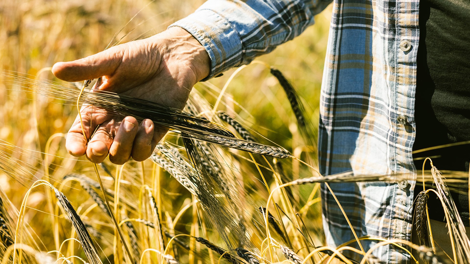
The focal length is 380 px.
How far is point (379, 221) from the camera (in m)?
0.535
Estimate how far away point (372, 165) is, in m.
0.542
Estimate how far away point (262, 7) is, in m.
0.567
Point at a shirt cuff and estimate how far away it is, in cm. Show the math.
Position in the image: (214, 39)
Edges: (193, 13), (235, 66)
Size in pixels = sqrt((235 - 193)^2 + (66 - 13)^2) = 68 px
True size ≈ 9.6 cm
Depth = focal length * true size / size in pixels = 380 * 9.6 / 68 = 53.6 cm
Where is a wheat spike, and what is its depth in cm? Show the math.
Position in the image: (422, 218)
Edges: (421, 191), (422, 245)
Size in pixels = sqrt((422 - 421)^2 + (245 - 191)^2) = 54 px
True size ≈ 5.9 cm
Depth = focal length * true size / size in pixels = 380 * 5.9 / 54 = 41.5 cm
